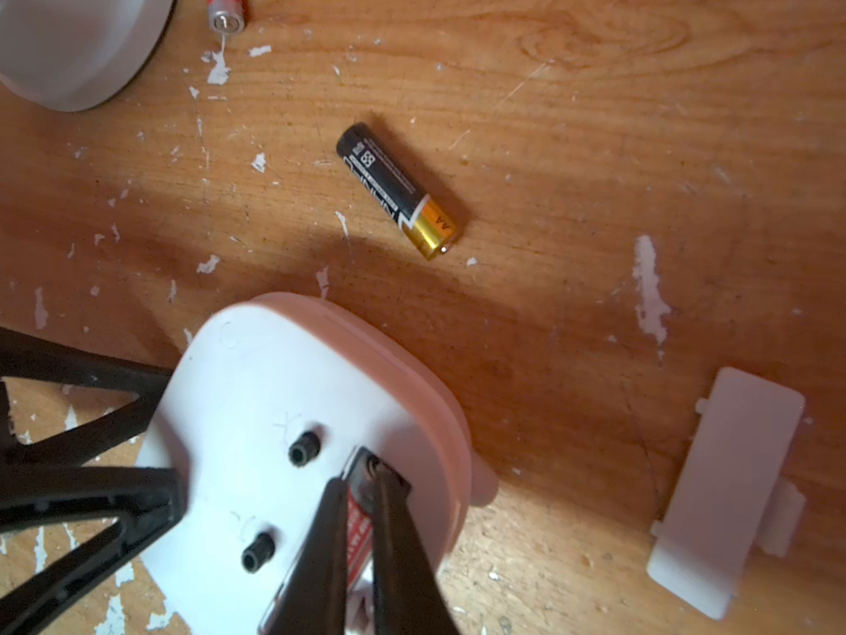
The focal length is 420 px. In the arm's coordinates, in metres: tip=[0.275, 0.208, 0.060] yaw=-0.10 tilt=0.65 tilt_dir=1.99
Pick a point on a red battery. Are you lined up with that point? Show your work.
Red battery: at (357, 533)
Spot straight below the gripper: (365, 499)
Offset right in the image ~ 0.001 m
Offset up in the image ~ -0.003 m
Image right, in the arm's axes = (cos(yaw), sin(yaw)) = (cos(-0.10), sin(-0.10)) = (0.995, -0.100)
Image up, in the arm's axes = (-sin(yaw), cos(yaw)) = (0.100, 0.995)
Move = offset right * image right + offset up * image up = 0.001 * (0.995, -0.100) + (-0.003) * (0.100, 0.995) = (0.001, -0.003) m
Target = tip + move = (0.275, 0.208) + (0.001, -0.003) = (0.276, 0.205) m
Length of the move = sqrt(0.001**2 + (-0.003)**2) = 0.003 m
Lined up (within 0.02 m)? 0.003 < 0.02, so yes
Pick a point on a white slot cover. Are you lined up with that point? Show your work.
White slot cover: at (727, 498)
Spot straight below the gripper: (365, 499)
Offset right in the image ~ 0.084 m
Offset up in the image ~ -0.004 m
Image right, in the arm's axes = (cos(yaw), sin(yaw)) = (cos(-0.10), sin(-0.10)) = (0.995, -0.100)
Image up, in the arm's axes = (-sin(yaw), cos(yaw)) = (0.100, 0.995)
Move = offset right * image right + offset up * image up = 0.084 * (0.995, -0.100) + (-0.004) * (0.100, 0.995) = (0.083, -0.012) m
Target = tip + move = (0.275, 0.208) + (0.083, -0.012) = (0.358, 0.196) m
Length of the move = sqrt(0.083**2 + (-0.012)**2) = 0.084 m
Lined up (within 0.02 m)? 0.084 >= 0.02, so no
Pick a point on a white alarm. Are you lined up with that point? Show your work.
White alarm: at (270, 389)
Spot straight below the gripper: (365, 499)
Offset right in the image ~ -0.029 m
Offset up in the image ~ 0.020 m
Image right, in the arm's axes = (cos(yaw), sin(yaw)) = (cos(-0.10), sin(-0.10)) = (0.995, -0.100)
Image up, in the arm's axes = (-sin(yaw), cos(yaw)) = (0.100, 0.995)
Move = offset right * image right + offset up * image up = -0.029 * (0.995, -0.100) + 0.020 * (0.100, 0.995) = (-0.027, 0.023) m
Target = tip + move = (0.275, 0.208) + (-0.027, 0.023) = (0.248, 0.231) m
Length of the move = sqrt((-0.027)**2 + 0.023**2) = 0.035 m
Lined up (within 0.02 m)? 0.035 >= 0.02, so no
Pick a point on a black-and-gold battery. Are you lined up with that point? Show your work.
Black-and-gold battery: at (396, 189)
Spot straight below the gripper: (365, 499)
Offset right in the image ~ -0.003 m
Offset up in the image ~ 0.075 m
Image right, in the arm's axes = (cos(yaw), sin(yaw)) = (cos(-0.10), sin(-0.10)) = (0.995, -0.100)
Image up, in the arm's axes = (-sin(yaw), cos(yaw)) = (0.100, 0.995)
Move = offset right * image right + offset up * image up = -0.003 * (0.995, -0.100) + 0.075 * (0.100, 0.995) = (0.005, 0.075) m
Target = tip + move = (0.275, 0.208) + (0.005, 0.075) = (0.280, 0.283) m
Length of the move = sqrt(0.005**2 + 0.075**2) = 0.075 m
Lined up (within 0.02 m)? 0.075 >= 0.02, so no
